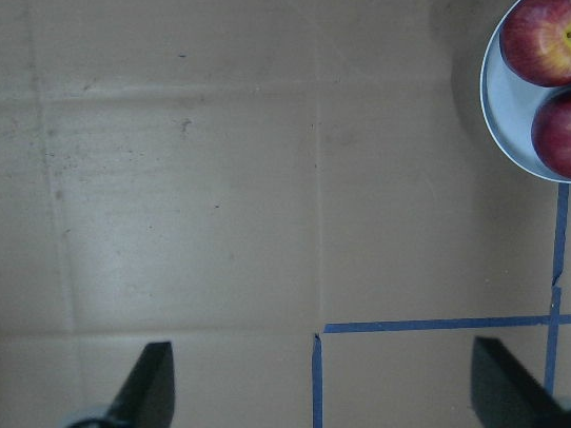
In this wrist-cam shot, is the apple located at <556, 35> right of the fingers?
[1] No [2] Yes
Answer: [2]
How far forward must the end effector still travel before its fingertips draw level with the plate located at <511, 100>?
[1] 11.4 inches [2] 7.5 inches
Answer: [1]
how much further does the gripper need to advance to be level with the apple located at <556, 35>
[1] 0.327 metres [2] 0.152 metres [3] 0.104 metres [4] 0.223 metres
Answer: [4]
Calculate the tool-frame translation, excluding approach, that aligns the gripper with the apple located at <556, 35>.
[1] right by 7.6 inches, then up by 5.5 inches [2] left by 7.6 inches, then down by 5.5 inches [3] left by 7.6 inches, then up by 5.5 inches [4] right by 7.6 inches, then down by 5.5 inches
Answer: [1]
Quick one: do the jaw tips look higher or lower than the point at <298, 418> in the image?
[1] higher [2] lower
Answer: [1]
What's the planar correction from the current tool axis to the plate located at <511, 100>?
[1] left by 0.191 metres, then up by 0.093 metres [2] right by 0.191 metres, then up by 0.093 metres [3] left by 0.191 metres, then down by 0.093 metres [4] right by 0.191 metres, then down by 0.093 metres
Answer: [2]
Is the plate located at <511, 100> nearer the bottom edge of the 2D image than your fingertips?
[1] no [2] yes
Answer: [1]
